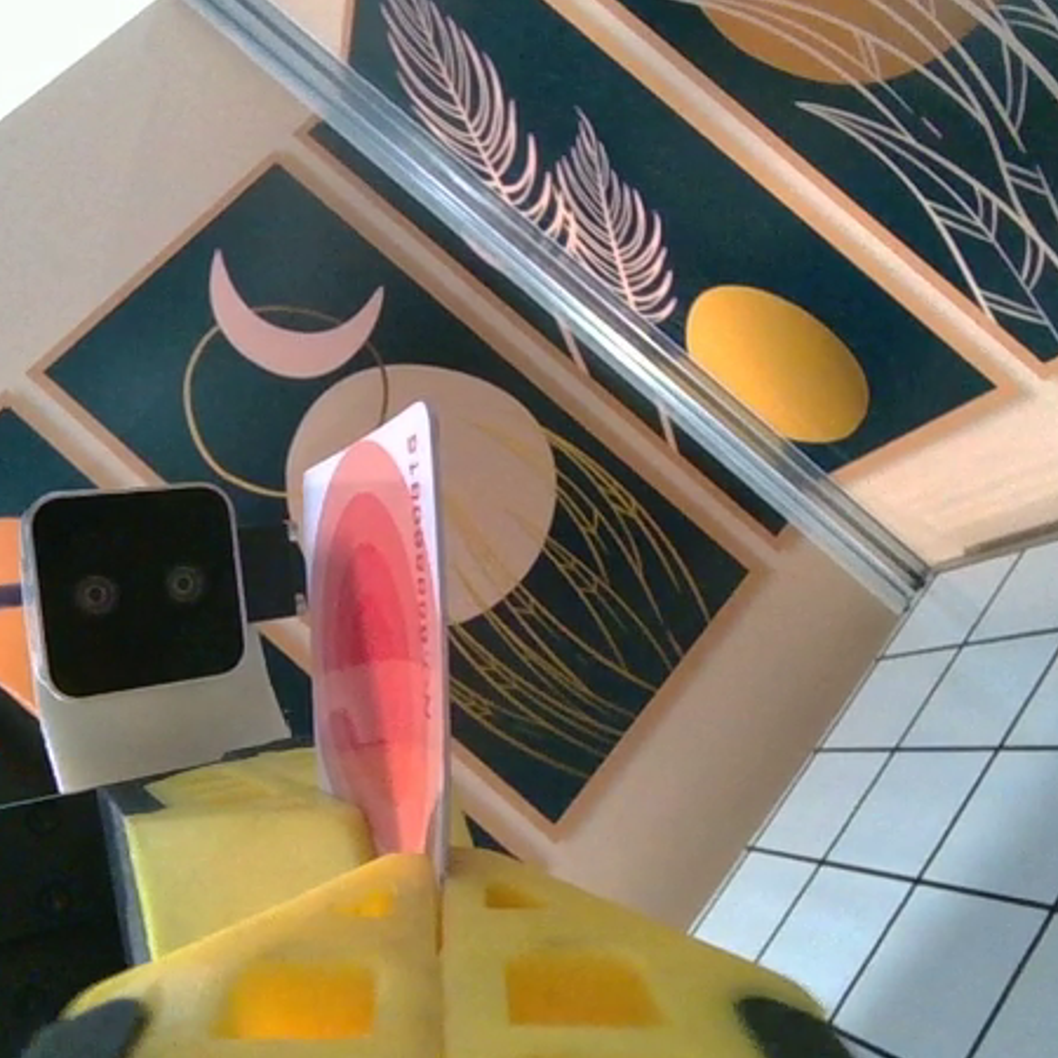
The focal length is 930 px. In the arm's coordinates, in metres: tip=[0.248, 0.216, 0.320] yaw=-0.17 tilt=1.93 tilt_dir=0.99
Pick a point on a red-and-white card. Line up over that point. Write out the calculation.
Red-and-white card: at (372, 539)
Going straight down, the gripper lands: below the picture
Error right in the picture ≈ 0.023 m
Error up in the picture ≈ 0.009 m
Picture right, in the arm's axes = (cos(yaw), sin(yaw)) = (cos(-0.17), sin(-0.17)) = (0.986, -0.169)
Picture up, in the arm's axes = (-sin(yaw), cos(yaw)) = (0.169, 0.986)
Move = error right × picture right + error up × picture up = 0.023 × (0.986, -0.169) + 0.009 × (0.169, 0.986) = (0.024, 0.005) m
Goal = tip + move = (0.248, 0.216) + (0.024, 0.005) = (0.272, 0.221) m
Distance to move = √(0.024² + 0.005²) = 0.025 m
Lined up before the move (within 0.02 m)? 0.025 ≥ 0.02, so no
